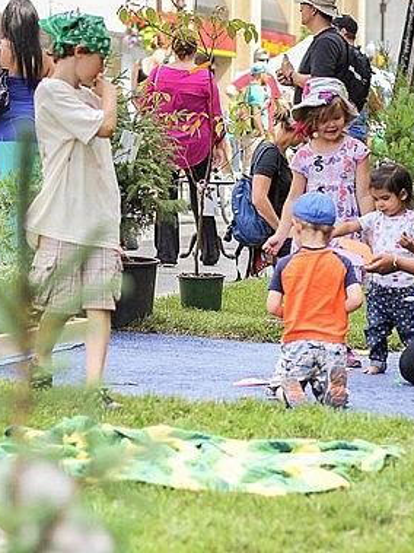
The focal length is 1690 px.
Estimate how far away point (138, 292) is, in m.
9.164
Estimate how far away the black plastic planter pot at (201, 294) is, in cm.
993.8
